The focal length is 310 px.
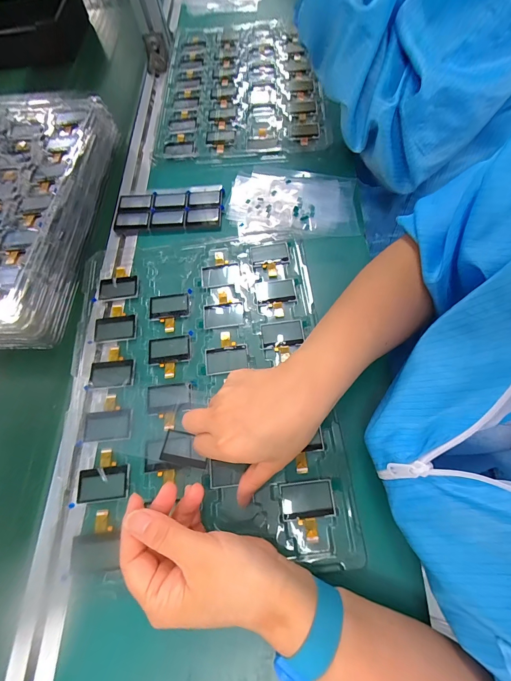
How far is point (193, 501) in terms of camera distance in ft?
0.757

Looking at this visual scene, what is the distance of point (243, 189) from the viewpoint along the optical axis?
1.444 feet

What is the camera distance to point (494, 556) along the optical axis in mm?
170

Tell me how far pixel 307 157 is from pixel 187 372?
34.6 centimetres

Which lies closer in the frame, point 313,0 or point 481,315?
point 481,315

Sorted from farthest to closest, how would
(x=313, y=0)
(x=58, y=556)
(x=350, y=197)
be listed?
1. (x=350, y=197)
2. (x=313, y=0)
3. (x=58, y=556)

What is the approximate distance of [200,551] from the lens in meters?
0.193

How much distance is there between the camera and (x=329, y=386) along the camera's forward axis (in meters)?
0.237

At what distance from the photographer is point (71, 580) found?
258 millimetres

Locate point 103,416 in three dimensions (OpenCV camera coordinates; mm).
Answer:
(-155, 79, 323)

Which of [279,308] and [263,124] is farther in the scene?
[263,124]

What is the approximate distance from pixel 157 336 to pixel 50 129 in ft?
1.167

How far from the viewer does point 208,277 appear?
0.387 metres

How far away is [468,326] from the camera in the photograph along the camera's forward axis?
0.218 meters

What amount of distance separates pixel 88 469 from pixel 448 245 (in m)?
0.375

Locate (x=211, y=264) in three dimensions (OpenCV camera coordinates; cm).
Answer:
(-5.3, -9.1, 39.4)

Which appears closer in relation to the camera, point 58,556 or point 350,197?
point 58,556

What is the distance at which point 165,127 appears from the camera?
523mm

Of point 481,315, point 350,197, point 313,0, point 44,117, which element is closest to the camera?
point 481,315

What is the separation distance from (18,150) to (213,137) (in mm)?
265

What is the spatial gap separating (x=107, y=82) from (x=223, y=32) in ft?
0.849

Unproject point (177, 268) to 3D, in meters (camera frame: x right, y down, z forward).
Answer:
(-0.096, -0.088, 0.402)
